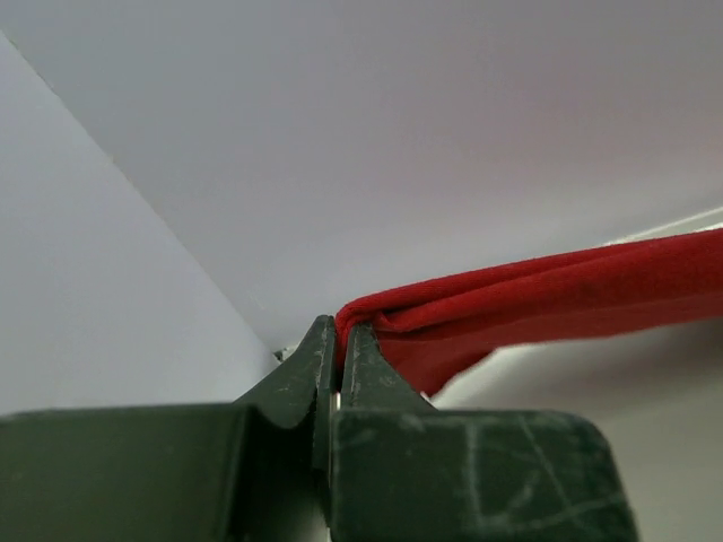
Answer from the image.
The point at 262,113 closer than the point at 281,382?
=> No
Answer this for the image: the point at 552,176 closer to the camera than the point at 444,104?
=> No
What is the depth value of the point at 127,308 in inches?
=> 19.1
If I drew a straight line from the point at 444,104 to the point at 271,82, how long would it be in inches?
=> 8.3
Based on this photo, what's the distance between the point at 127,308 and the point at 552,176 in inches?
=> 22.9
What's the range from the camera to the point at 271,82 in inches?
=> 20.0
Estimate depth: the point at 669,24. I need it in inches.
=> 20.1
